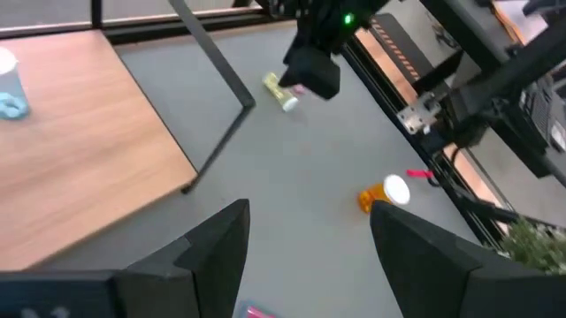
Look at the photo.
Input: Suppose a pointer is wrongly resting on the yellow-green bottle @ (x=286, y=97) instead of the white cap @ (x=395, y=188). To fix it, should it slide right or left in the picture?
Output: right
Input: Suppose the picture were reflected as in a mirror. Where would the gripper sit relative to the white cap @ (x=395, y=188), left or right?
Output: right
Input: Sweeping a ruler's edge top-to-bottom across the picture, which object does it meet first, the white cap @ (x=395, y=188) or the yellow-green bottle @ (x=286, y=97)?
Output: the yellow-green bottle
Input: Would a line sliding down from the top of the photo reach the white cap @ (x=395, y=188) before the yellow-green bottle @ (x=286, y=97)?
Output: no
